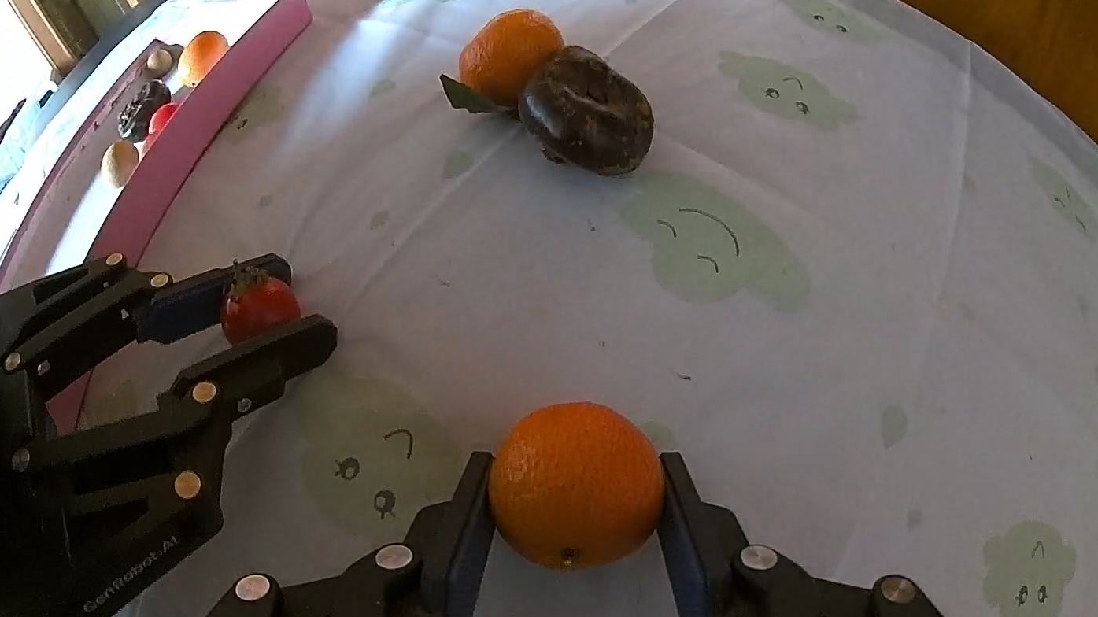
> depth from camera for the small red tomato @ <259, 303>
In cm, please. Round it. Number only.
12
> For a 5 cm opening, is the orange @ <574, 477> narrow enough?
Yes.
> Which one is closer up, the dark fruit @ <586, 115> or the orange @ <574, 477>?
orange
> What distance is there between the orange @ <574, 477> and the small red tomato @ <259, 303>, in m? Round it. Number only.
0.11
